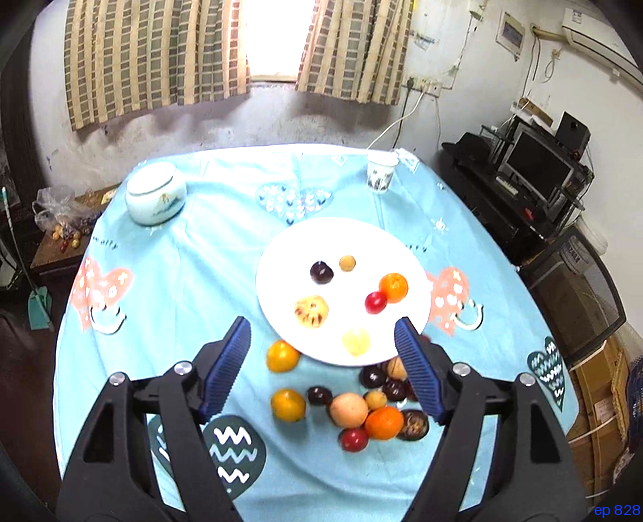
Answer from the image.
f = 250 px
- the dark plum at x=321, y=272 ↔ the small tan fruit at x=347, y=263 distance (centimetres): 4.9
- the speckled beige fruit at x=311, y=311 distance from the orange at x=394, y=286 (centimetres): 12.5
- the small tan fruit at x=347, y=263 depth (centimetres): 38.0
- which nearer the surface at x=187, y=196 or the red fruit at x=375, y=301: red fruit at x=375, y=301
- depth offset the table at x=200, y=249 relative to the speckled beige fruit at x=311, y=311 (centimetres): 7.8
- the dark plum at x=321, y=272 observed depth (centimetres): 35.5
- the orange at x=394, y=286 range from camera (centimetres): 34.0
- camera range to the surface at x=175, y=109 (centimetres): 80.0
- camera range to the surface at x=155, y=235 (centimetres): 38.9
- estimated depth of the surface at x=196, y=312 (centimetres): 30.7
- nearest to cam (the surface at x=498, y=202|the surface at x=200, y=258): surface at x=200, y=258
